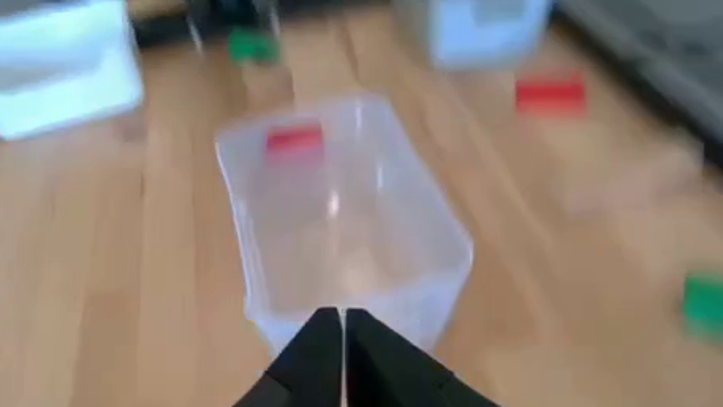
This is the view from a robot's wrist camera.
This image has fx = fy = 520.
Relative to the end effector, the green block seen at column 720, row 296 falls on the right.
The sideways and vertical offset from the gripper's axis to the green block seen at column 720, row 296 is 27 centimetres to the right and 9 centimetres down.
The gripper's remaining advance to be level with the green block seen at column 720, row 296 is 20 centimetres.
